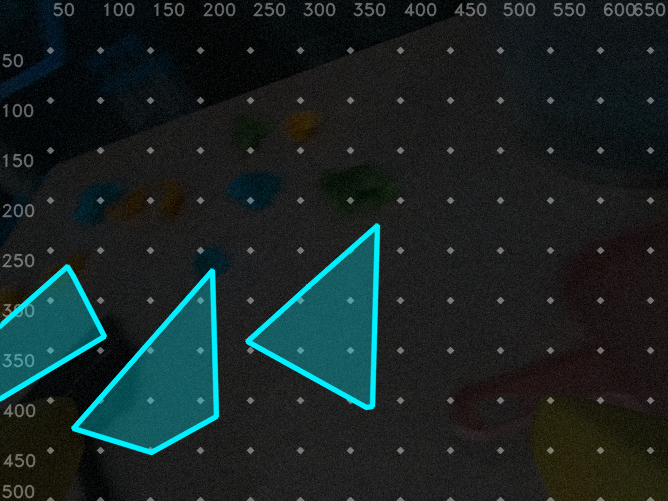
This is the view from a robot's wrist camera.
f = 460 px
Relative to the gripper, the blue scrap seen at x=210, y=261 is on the left.
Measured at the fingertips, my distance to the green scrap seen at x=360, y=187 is 30.5 cm.
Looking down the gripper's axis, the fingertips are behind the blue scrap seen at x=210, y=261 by 32.9 cm.
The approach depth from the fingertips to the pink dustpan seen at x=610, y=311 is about 15.2 cm.
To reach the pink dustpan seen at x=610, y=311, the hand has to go right.
